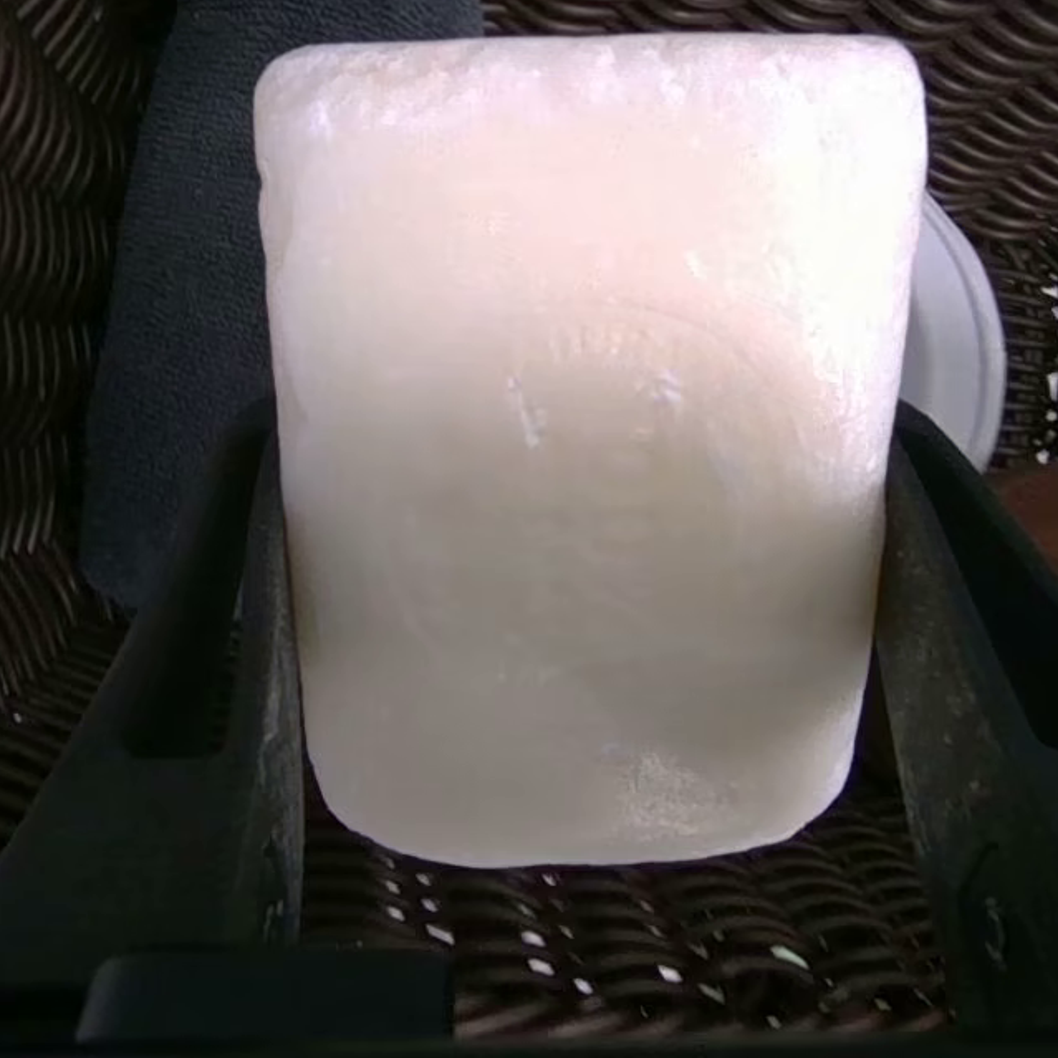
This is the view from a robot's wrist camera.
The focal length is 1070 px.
the white soap bar span across - 5.5cm
camera depth of the white soap bar - 9.0cm
